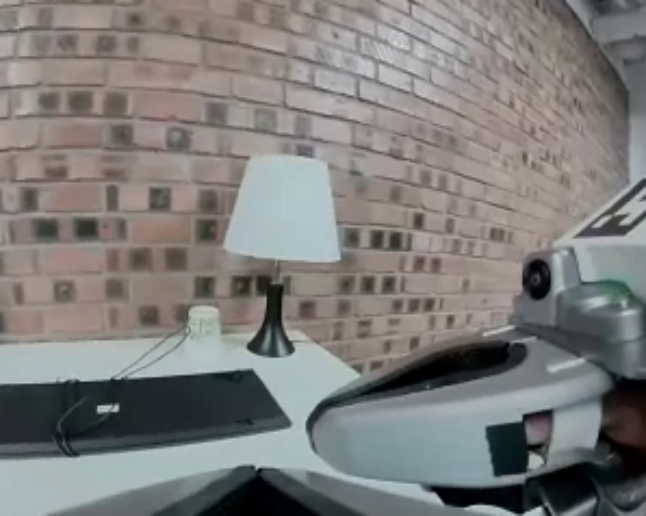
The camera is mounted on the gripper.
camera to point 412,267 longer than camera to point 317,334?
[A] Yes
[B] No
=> [A] Yes
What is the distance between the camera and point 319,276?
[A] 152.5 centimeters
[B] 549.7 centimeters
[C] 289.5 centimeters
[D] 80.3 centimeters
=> [D] 80.3 centimeters
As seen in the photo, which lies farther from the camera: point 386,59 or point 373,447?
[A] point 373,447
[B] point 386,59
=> [B] point 386,59
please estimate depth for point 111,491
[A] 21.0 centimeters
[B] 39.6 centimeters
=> [A] 21.0 centimeters
